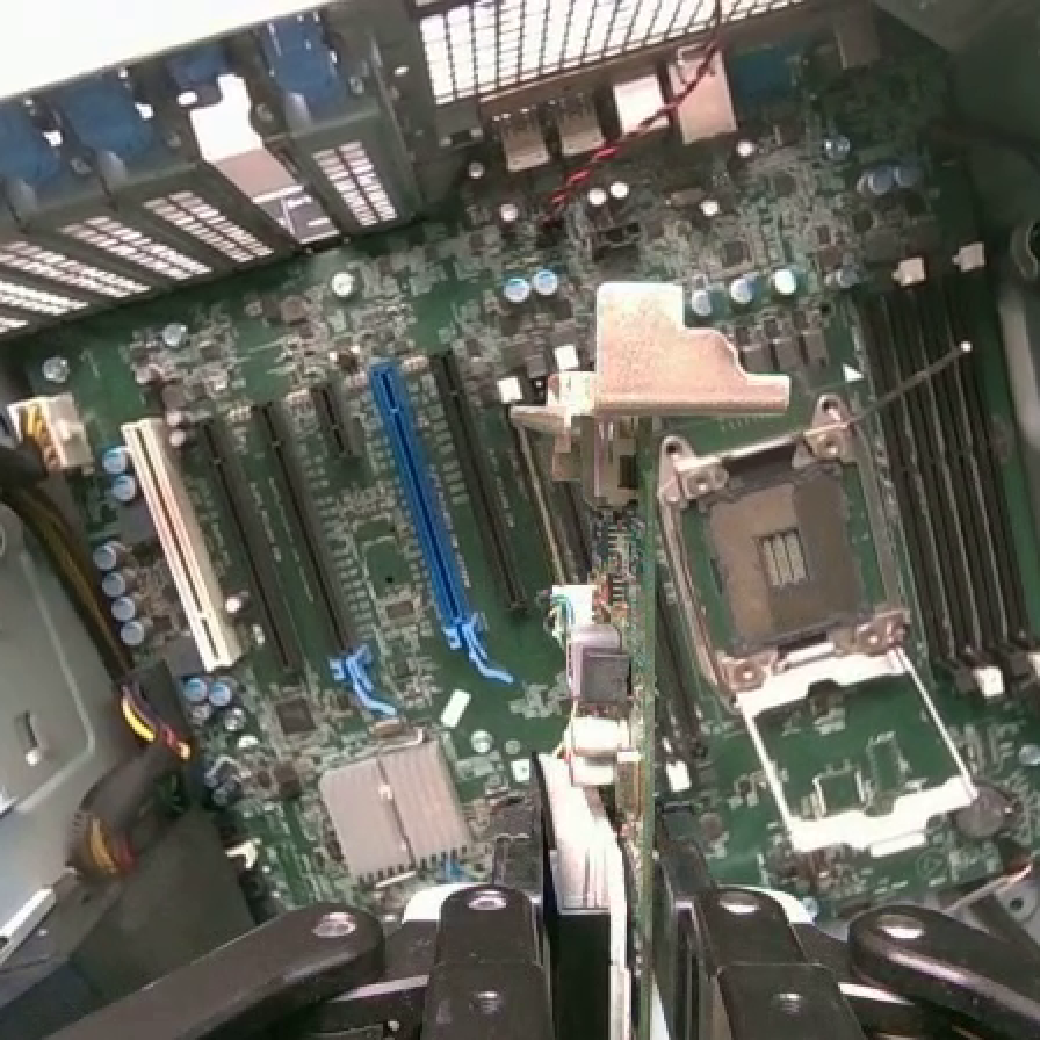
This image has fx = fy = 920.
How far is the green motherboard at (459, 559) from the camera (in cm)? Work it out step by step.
Actual span ≈ 31.5 cm
Opposite edges: (127, 636), (1010, 433)
Span in pixels = √((1010 − 127)² + (636 − 433)²) = 906 px
Distance from the camera = focal length × actual span / span in pixels = 920 × 31.5 / 906 = 32.0 cm
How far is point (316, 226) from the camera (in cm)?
27.7
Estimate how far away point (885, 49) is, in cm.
28.0
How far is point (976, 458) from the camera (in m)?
0.319
